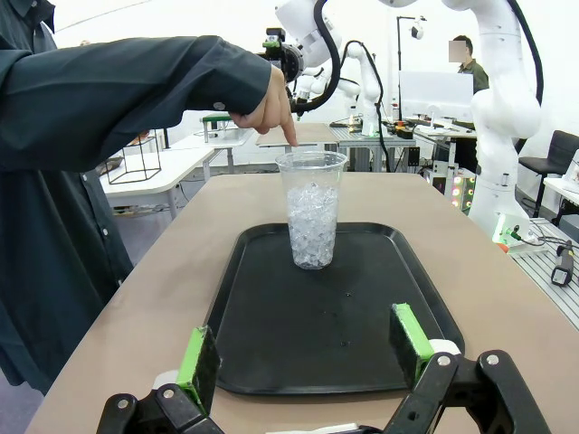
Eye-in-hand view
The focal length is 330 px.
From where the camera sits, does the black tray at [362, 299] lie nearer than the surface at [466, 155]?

yep

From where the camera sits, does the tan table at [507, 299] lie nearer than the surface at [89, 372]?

nope

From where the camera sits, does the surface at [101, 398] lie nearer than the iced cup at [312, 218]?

yep

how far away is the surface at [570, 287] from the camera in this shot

about 539 millimetres

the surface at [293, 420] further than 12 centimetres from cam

yep

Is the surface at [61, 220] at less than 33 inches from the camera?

yep

